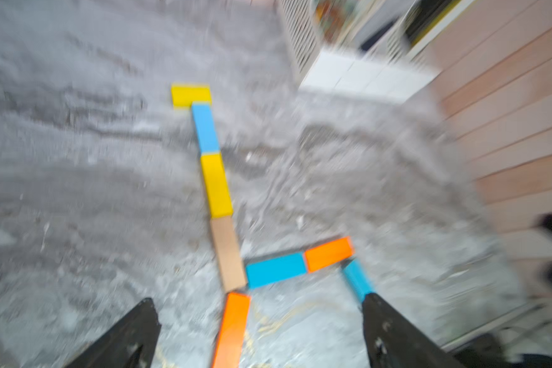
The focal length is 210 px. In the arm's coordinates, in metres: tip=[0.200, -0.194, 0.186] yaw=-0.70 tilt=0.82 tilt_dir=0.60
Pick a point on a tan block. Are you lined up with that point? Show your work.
Tan block: at (232, 272)
Where the gripper would land if lowered vertically: (219, 274)
Offset right in the image ≈ 0.016 m
Offset up in the image ≈ 0.001 m
Image right, in the arm's axes = (cos(yaw), sin(yaw)) = (cos(-0.70), sin(-0.70)) = (0.765, -0.644)
Image up, in the arm's axes = (-sin(yaw), cos(yaw)) = (0.644, 0.765)
Move = offset right * image right + offset up * image up = 0.016 * (0.765, -0.644) + 0.001 * (0.644, 0.765) = (0.013, -0.010) m
Target = tip + move = (0.200, -0.194) + (0.013, -0.010) = (0.213, -0.204) m
Length of the move = sqrt(0.013^2 + (-0.010)^2) = 0.016 m
Lined up (within 0.02 m)? 0.016 < 0.02, so yes
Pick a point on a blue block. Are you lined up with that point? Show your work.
Blue block: at (274, 270)
Where the gripper would land if lowered vertically: (219, 274)
Offset right in the image ≈ 0.075 m
Offset up in the image ≈ 0.003 m
Image right, in the arm's axes = (cos(yaw), sin(yaw)) = (cos(-0.70), sin(-0.70)) = (0.765, -0.644)
Image up, in the arm's axes = (-sin(yaw), cos(yaw)) = (0.644, 0.765)
Move = offset right * image right + offset up * image up = 0.075 * (0.765, -0.644) + 0.003 * (0.644, 0.765) = (0.059, -0.046) m
Target = tip + move = (0.200, -0.194) + (0.059, -0.046) = (0.259, -0.240) m
Length of the move = sqrt(0.059^2 + (-0.046)^2) = 0.075 m
Lined up (within 0.02 m)? 0.075 >= 0.02, so no
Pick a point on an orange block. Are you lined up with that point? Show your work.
Orange block: at (333, 252)
Where the gripper would land if lowered vertically: (219, 274)
Offset right in the image ≈ 0.175 m
Offset up in the image ≈ 0.024 m
Image right, in the arm's axes = (cos(yaw), sin(yaw)) = (cos(-0.70), sin(-0.70)) = (0.765, -0.644)
Image up, in the arm's axes = (-sin(yaw), cos(yaw)) = (0.644, 0.765)
Move = offset right * image right + offset up * image up = 0.175 * (0.765, -0.644) + 0.024 * (0.644, 0.765) = (0.149, -0.094) m
Target = tip + move = (0.200, -0.194) + (0.149, -0.094) = (0.349, -0.288) m
Length of the move = sqrt(0.149^2 + (-0.094)^2) = 0.176 m
Lined up (within 0.02 m)? 0.176 >= 0.02, so no
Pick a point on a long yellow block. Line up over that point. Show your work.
Long yellow block: at (213, 172)
Where the gripper would land if lowered vertically: (219, 274)
Offset right in the image ≈ -0.015 m
Offset up in the image ≈ 0.128 m
Image right, in the arm's axes = (cos(yaw), sin(yaw)) = (cos(-0.70), sin(-0.70)) = (0.765, -0.644)
Image up, in the arm's axes = (-sin(yaw), cos(yaw)) = (0.644, 0.765)
Move = offset right * image right + offset up * image up = -0.015 * (0.765, -0.644) + 0.128 * (0.644, 0.765) = (0.071, 0.108) m
Target = tip + move = (0.200, -0.194) + (0.071, 0.108) = (0.271, -0.086) m
Length of the move = sqrt(0.071^2 + 0.108^2) = 0.129 m
Lined up to begin with (within 0.02 m)? 0.129 >= 0.02, so no
